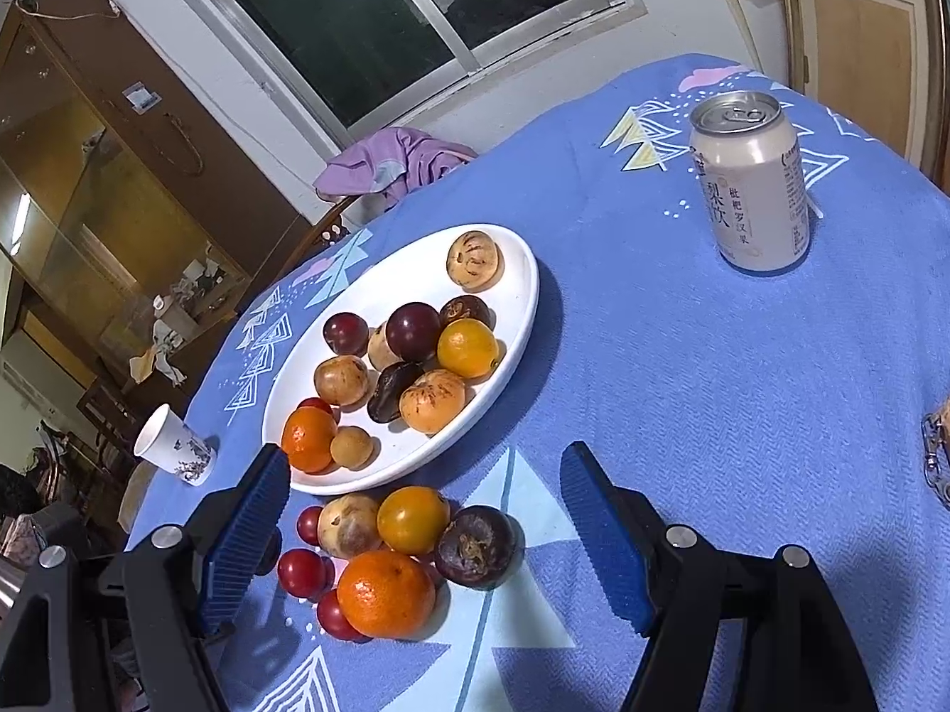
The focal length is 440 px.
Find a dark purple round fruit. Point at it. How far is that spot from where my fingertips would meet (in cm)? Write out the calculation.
Where the fingertips would meet: at (430, 455), depth ≈ 12.9 cm
Dark purple round fruit: at (414, 326), depth ≈ 28.1 cm
Ahead = object depth - fingertip depth = 28.1 - 12.9 = 15.2 cm
Right of the fingertips ≈ -0.9 cm
Down from the fingertips ≈ -4.2 cm
Straight-line distance = √(ahead² + right² + down²) = √(15.2² + (-0.9)² + (-4.2)²) = 15.8 cm
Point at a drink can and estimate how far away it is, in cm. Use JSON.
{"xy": [745, 146], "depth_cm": 15.3}
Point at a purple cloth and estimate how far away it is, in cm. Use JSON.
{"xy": [394, 163], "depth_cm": 108.8}
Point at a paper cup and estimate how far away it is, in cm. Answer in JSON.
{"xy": [169, 445], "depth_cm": 41.1}
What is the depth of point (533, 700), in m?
0.131
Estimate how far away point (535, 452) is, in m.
0.226
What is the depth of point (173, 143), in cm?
112.4
